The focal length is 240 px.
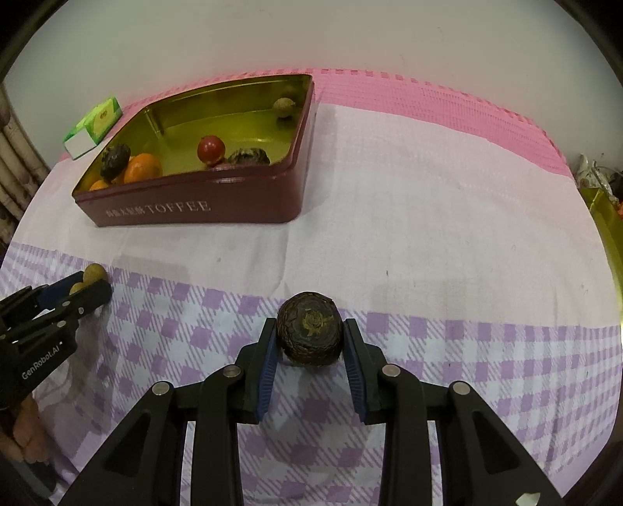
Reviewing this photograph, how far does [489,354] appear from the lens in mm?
115

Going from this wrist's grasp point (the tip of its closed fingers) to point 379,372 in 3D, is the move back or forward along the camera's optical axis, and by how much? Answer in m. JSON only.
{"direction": "back", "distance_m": 0.052}

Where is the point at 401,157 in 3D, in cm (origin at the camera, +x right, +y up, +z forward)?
(8.6, 10.0, 19.8)

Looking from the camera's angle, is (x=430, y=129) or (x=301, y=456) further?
(x=430, y=129)

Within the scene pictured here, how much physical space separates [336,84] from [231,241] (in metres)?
0.295

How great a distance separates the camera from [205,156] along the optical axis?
188mm

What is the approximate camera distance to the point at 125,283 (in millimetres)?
150

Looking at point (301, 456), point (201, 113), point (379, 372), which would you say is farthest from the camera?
point (201, 113)

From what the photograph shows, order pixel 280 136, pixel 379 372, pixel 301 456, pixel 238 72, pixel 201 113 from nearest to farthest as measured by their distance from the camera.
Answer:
1. pixel 379 372
2. pixel 301 456
3. pixel 280 136
4. pixel 201 113
5. pixel 238 72

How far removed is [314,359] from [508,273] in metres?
0.160

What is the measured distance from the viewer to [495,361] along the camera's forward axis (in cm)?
11.3

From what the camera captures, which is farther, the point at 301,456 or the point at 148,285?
the point at 148,285

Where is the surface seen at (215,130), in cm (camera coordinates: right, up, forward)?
(-11.2, 15.8, 23.7)

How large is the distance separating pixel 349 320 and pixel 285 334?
32 millimetres

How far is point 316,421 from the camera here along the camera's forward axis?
10.7cm

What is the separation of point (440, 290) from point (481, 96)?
16.79 inches

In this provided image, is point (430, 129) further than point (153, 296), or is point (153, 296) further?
point (430, 129)

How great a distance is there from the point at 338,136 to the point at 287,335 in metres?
0.196

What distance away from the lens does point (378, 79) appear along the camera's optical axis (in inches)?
11.47

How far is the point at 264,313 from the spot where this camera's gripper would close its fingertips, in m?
0.030

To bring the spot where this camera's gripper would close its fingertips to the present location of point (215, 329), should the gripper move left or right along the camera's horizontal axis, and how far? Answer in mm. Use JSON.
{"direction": "left", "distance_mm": 59}

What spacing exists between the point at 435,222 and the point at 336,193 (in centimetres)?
8.0

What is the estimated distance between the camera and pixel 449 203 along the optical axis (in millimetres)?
171

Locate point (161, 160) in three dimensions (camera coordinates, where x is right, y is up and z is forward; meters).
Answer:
(-0.175, 0.123, 0.223)

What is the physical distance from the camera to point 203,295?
144mm

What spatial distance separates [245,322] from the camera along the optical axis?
0.135 meters

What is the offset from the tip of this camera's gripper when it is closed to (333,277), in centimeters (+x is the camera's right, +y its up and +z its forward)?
(1.3, 2.8, 1.6)
